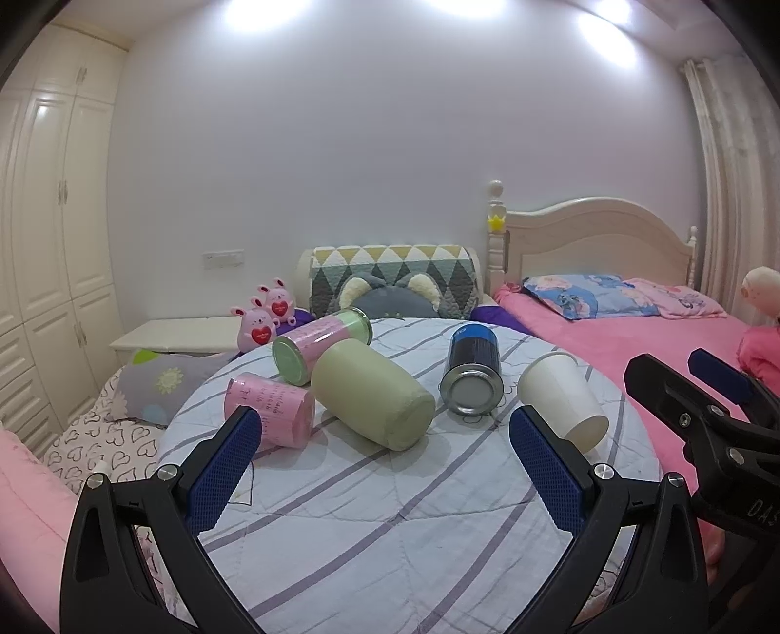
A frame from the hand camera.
Q: What does the olive-green cylinder measure across (millimeters)?
A: 72
Q: Along its longest axis, how long is the olive-green cylinder (millimeters)?
A: 119
Q: What is the Euclidean distance between the striped cloth at (340, 536) and the small pink cup at (285, 408) (millimeters)?
A: 114
Q: What is the distance between the camera and the small pink cup (millimeters)?
A: 235
